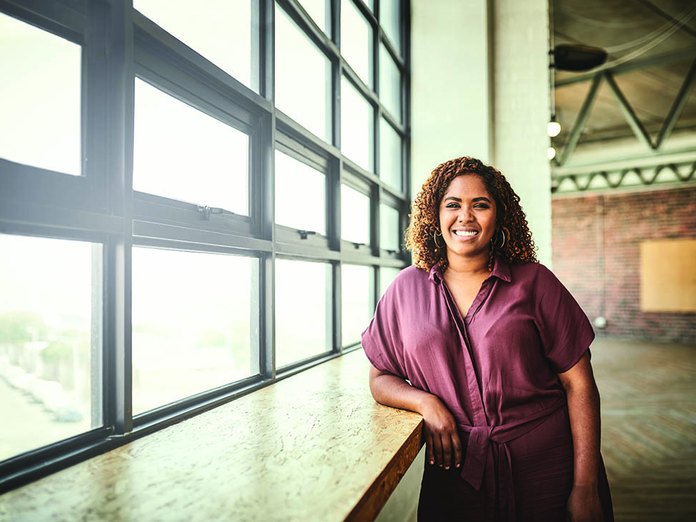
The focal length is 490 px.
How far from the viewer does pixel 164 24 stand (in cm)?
139

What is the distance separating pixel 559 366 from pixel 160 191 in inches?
48.2

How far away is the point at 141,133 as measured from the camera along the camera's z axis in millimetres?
1308

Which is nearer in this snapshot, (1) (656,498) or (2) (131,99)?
(2) (131,99)

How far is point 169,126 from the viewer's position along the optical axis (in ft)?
4.64

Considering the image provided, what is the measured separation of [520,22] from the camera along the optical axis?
3.71m

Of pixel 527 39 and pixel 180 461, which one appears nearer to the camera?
pixel 180 461

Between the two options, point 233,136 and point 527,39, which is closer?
point 233,136

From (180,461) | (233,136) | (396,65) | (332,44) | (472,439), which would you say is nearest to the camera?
(180,461)

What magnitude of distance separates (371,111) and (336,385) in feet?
6.15

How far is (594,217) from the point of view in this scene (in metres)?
10.0

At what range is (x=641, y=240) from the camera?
9.55 metres

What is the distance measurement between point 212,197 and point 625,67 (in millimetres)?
7010

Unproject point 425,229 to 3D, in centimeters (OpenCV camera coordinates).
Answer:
(26, -10, 164)

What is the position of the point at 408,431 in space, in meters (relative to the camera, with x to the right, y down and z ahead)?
(0.16, 0.45, 1.29)

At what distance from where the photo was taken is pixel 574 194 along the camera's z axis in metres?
10.0

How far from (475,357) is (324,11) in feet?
6.35

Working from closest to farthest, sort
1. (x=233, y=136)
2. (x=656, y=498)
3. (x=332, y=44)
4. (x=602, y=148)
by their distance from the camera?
(x=233, y=136), (x=332, y=44), (x=656, y=498), (x=602, y=148)

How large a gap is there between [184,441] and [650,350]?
928 cm

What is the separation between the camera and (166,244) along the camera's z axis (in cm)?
135

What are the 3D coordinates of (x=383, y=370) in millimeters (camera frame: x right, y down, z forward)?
(114, 350, 1573)

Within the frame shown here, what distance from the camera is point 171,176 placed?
1.42 m

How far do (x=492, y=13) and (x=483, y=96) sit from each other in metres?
0.73
